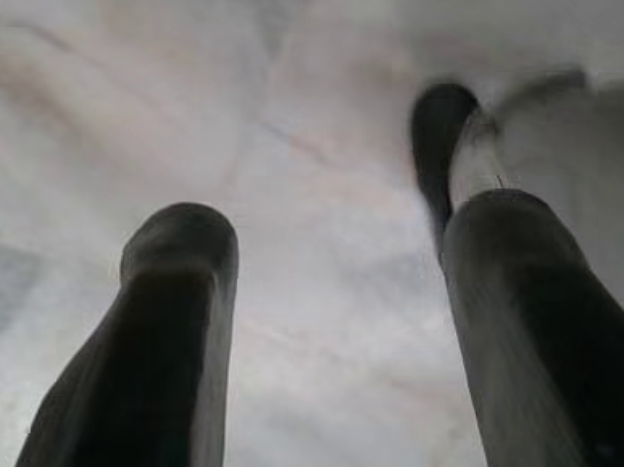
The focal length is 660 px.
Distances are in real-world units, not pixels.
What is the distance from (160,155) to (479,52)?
0.965 feet

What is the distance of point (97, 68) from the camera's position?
1.849 ft

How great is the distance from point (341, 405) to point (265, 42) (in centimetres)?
35.3

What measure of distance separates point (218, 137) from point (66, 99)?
0.453 ft

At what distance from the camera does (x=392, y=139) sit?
58.5 cm

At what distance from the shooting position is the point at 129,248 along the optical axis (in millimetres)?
99

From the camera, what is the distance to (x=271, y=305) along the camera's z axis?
626 millimetres

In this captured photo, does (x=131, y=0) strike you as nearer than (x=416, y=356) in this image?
Yes

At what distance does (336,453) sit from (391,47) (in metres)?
0.398

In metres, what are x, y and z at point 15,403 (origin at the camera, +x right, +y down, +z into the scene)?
(-0.295, 0.169, 0.655)

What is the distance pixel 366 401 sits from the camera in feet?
2.153

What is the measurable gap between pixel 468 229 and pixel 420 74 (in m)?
0.497

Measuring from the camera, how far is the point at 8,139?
1.907ft

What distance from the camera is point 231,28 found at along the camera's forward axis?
1.821 ft

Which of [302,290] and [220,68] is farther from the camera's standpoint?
[302,290]

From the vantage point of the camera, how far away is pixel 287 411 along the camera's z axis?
0.657 meters

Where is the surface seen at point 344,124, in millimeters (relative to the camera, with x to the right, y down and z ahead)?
(28, -97, 580)

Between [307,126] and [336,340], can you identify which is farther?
[336,340]

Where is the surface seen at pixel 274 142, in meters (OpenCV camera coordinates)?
(-0.033, -0.081, 0.583)

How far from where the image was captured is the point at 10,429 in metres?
0.663

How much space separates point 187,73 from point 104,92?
0.252ft
